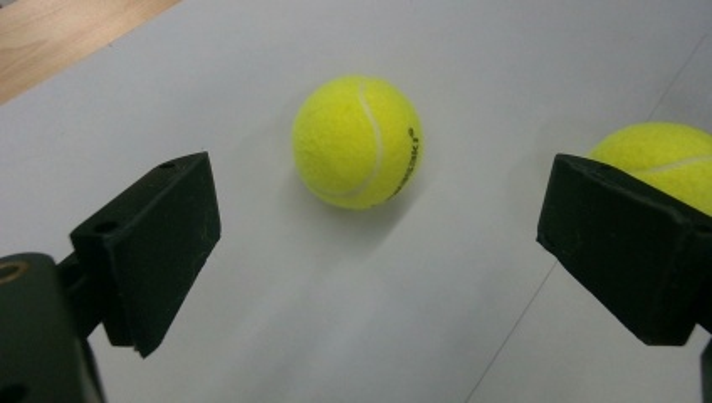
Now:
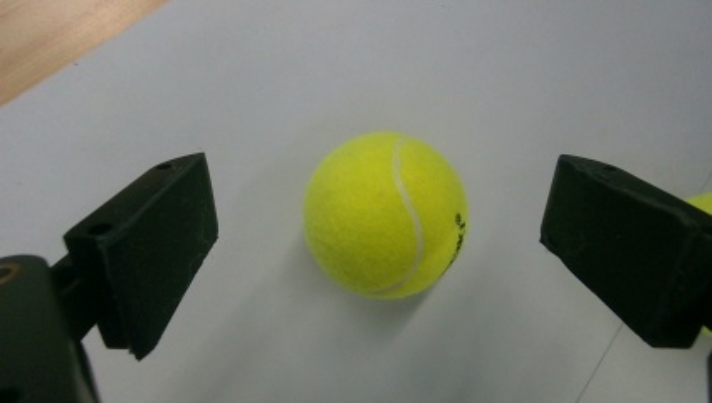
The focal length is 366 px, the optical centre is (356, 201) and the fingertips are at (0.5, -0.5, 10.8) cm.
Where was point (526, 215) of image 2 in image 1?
[481, 150]
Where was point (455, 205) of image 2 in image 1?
[410, 124]
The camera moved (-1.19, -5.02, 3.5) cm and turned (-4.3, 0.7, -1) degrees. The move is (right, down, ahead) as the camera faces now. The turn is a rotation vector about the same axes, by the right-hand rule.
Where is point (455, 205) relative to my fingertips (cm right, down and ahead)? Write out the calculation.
Match in image 1: (410, 124)
Lens distortion: small
Without the rotation = (410, 124) rotated by (4.3, -0.7, 1) degrees = (408, 96)
Disparity in y = 96 − 205 = -109 px
Pixels from centre = 96 − 201 = -105 px
Depth = (focal length × move down − pixels from centre × move ahead) ÷ disparity = (366 × (-5.02) − (-105) × 3.5) ÷ (-109) = (-1837.32 − (-367.5)) ÷ (-109) = -1469.82 ÷ (-109) = 13.5 cm
Right of the camera = (x − centre x) × depth ÷ focal length = (455 − 356) × 13.5 ÷ 366 = 3.7 cm
Down from the camera = (y − centre y) × depth ÷ focal length = (205 − 201) × 13.5 ÷ 366 = 0.1 cm
Offset = (right, down, depth) − fingertips = (3.7, 0.1, 13.5) − (0.5, -0.5, 10.8) = (3.2, 0.6, 2.7) cm
Between the fingers? no
